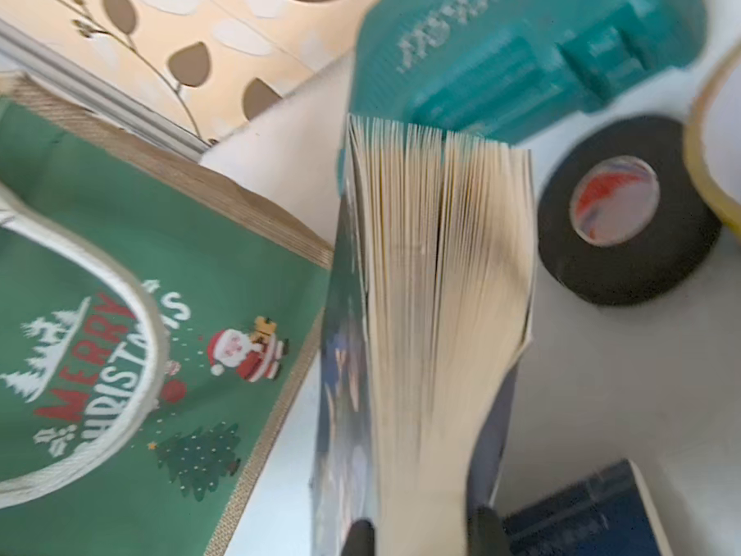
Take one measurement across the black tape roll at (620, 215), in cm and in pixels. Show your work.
Actual size ≈ 8.5 cm
Edge pixels: (590, 136), (652, 297)
Size in pixels = √((652 − 590)² + (297 − 136)²) = 173 px
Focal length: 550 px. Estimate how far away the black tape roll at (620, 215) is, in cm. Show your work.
Depth = focal length × actual size / size in pixels = 550 × 8.5 / 173 = 27.0 cm
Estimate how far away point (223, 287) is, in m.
0.376
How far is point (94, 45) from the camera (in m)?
0.742
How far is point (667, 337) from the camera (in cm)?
23.6
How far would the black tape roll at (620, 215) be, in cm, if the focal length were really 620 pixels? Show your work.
Depth = focal length × actual size / size in pixels = 620 × 8.5 / 173 = 30.5 cm
